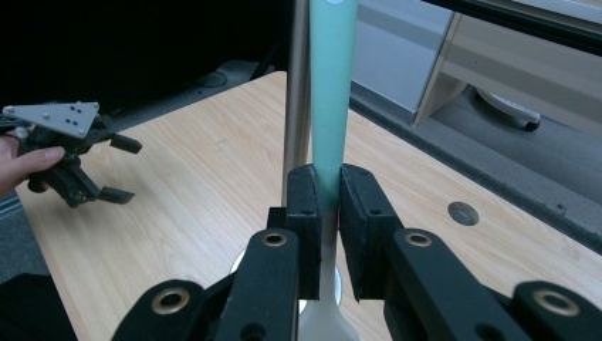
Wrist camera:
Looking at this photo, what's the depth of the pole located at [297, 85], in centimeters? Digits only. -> 19.3
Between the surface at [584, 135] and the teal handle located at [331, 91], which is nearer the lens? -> teal handle located at [331, 91]
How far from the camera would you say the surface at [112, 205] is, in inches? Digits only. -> 18.6
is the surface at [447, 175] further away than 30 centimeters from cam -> Yes
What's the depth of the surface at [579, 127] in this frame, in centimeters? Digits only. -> 118.4
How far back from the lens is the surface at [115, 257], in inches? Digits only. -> 16.2
